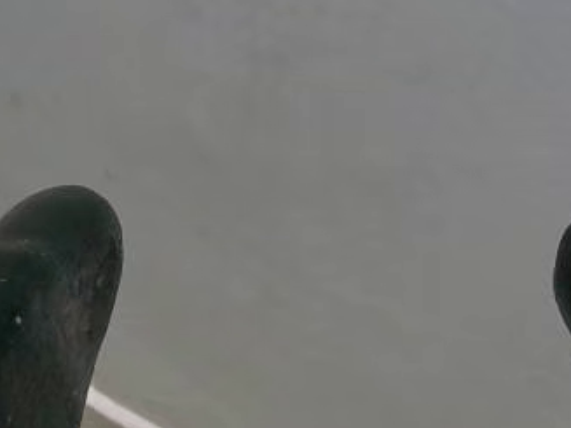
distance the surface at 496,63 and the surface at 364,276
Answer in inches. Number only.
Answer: 7.3
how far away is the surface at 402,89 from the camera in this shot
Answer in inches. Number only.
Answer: 15.2
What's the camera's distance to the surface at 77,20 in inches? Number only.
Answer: 18.4
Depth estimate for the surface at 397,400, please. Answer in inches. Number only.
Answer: 21.3
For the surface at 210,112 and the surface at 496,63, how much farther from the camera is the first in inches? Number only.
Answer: 4.3
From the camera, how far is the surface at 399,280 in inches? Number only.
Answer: 18.5
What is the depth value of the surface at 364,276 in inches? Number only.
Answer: 19.0
